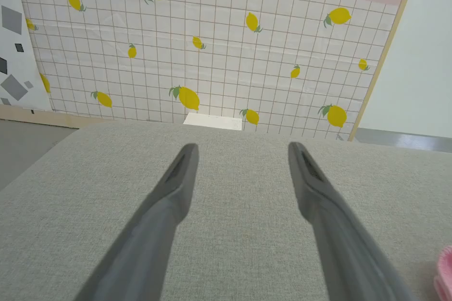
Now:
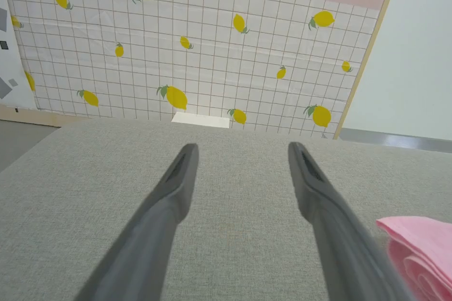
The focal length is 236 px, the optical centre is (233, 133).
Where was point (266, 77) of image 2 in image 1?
[280, 76]
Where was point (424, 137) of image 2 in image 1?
[443, 137]
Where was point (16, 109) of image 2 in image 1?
[32, 111]
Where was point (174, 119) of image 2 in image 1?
[186, 120]
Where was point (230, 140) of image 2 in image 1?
[247, 143]
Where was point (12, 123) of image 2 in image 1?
[28, 124]
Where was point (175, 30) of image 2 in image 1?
[188, 30]
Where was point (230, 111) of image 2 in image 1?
[242, 112]
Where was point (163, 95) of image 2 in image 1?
[176, 96]
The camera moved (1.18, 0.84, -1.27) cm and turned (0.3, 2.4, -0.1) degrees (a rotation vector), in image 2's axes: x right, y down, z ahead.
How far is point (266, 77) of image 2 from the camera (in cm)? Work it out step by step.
Same point in image 1: (280, 76)
Lens distortion: small
Without the rotation = (280, 76) rotated by (-0.3, -2.4, 0.1) degrees = (270, 78)
Parallax in x = 270 - 266 = 4 px, too small to triangulate
Estimated depth: about 89.0 cm
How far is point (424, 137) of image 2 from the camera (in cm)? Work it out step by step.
Same point in image 1: (443, 137)
Lens distortion: too large to triangulate
Estimated depth: about 121.9 cm
